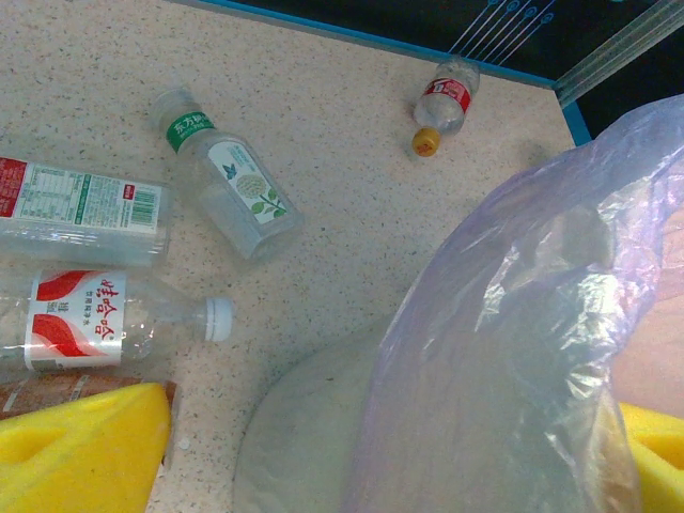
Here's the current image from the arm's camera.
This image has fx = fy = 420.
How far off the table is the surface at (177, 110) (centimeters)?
3.5 cm.

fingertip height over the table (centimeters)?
25.6 cm.

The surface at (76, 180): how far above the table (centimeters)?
5.9 cm.

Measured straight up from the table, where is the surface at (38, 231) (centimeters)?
5.5 cm.

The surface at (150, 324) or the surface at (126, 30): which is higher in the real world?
The surface at (150, 324).

